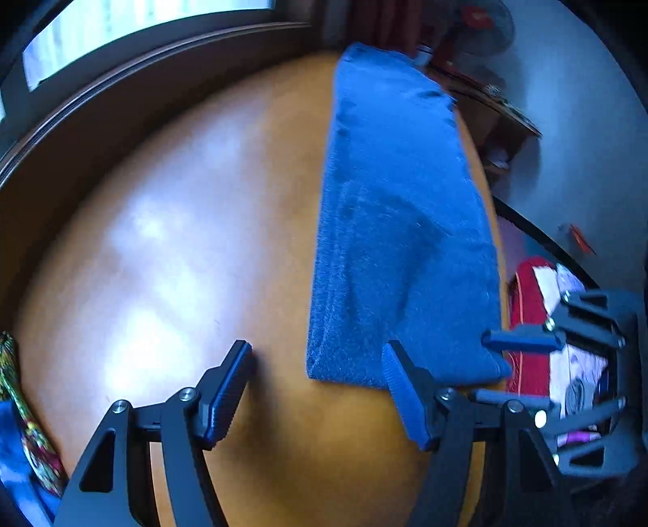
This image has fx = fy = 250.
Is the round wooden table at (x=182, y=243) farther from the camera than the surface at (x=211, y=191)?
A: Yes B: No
B
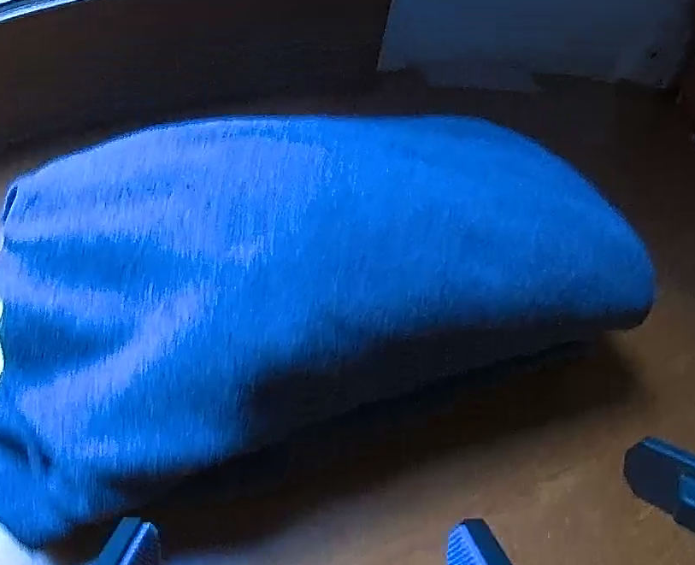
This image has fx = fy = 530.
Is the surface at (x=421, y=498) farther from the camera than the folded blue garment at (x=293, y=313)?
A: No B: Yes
B
